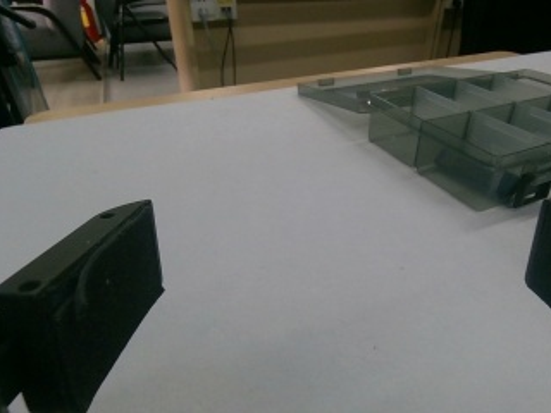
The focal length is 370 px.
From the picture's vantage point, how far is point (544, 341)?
0.497ft

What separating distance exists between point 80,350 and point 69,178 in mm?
248

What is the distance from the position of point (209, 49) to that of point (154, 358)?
146.1 cm

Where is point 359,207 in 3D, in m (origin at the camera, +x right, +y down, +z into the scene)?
(0.054, 0.001, 0.238)

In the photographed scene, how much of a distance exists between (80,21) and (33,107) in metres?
1.626

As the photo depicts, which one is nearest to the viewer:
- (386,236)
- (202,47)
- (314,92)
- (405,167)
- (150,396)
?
(150,396)

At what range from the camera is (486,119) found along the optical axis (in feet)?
0.850

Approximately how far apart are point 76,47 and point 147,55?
2.738 ft

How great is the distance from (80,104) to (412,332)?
275.1 centimetres

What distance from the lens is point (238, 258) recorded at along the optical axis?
7.98 inches

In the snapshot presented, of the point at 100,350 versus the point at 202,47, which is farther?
the point at 202,47

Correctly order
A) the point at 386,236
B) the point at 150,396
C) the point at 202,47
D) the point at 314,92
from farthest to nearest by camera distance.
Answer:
1. the point at 202,47
2. the point at 314,92
3. the point at 386,236
4. the point at 150,396

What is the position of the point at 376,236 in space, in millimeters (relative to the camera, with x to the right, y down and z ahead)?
(59, 18, 214)

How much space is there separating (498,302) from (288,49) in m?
1.486

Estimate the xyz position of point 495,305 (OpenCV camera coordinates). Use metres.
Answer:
(0.104, 0.047, 0.169)

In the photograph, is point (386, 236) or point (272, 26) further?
point (272, 26)

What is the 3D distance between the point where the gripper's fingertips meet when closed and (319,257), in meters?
0.092

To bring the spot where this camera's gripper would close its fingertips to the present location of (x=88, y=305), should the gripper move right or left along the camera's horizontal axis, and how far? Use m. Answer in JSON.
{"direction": "left", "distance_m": 0.053}

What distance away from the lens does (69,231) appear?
8.93 inches

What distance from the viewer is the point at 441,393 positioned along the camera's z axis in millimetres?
136

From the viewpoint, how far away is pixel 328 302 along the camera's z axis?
17.5 cm

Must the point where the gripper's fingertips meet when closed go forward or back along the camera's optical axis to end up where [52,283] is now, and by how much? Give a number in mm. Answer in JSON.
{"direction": "back", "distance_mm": 48}

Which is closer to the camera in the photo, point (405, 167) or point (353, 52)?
point (405, 167)

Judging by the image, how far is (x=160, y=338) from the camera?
0.534 ft

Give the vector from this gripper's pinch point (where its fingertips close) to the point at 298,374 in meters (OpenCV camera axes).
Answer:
(-0.009, 0.060, 0.034)

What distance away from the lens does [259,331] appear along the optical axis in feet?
0.537

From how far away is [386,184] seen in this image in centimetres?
25.9
